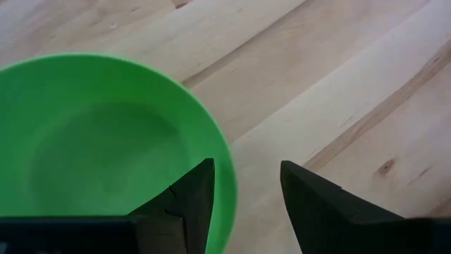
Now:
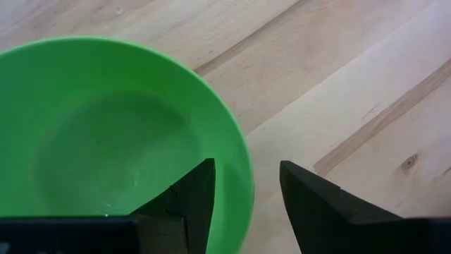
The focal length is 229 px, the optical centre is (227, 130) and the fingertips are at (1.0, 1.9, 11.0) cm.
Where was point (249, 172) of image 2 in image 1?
[234, 177]
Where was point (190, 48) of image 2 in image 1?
[179, 61]
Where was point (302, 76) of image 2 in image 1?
[286, 86]
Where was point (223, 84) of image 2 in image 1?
[210, 94]
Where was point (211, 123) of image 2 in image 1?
[199, 131]
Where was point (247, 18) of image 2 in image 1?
[234, 33]
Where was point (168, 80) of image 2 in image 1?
[158, 91]
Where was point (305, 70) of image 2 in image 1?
[290, 80]
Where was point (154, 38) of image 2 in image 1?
[145, 52]
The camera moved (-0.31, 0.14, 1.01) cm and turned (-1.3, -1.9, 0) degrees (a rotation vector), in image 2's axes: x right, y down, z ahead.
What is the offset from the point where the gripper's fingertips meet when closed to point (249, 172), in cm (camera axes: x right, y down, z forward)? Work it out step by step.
Match in image 1: (234, 177)
Lens distortion: small
Corrected for the turn = (234, 177) rotated by (1.3, 1.9, 0) degrees = (242, 172)
Shift in x = 242 − 249 = -7 px, too small to triangulate
Depth ≈ 12.6 cm
Right of the camera = (x − centre x) × depth ÷ focal length = (249 − 227) × 12.6 ÷ 229 = 1.2 cm
Down from the camera = (y − centre y) × depth ÷ focal length = (172 − 130) × 12.6 ÷ 229 = 2.3 cm
From the fingertips = (right, down, depth) − fingertips = (1.2, 2.3, 12.6) − (1.0, 1.9, 11.0) = (0.2, 0.4, 1.6) cm
Between the fingers? maybe
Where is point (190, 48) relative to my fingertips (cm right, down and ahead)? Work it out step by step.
Match in image 1: (179, 61)
Lens distortion: small
Corrected for the turn = (179, 61) rotated by (1.3, 1.9, 0) degrees = (187, 56)
Shift in y = 56 − 48 = 8 px, too small to triangulate
Depth ≈ 14.9 cm
Right of the camera = (x − centre x) × depth ÷ focal length = (190 − 227) × 14.9 ÷ 229 = -2.4 cm
Down from the camera = (y − centre y) × depth ÷ focal length = (48 − 130) × 14.9 ÷ 229 = -5.3 cm
From the fingertips = (right, down, depth) − fingertips = (-2.4, -5.3, 14.9) − (1.0, 1.9, 11.0) = (-3.4, -7.2, 3.9) cm
Between the fingers? no
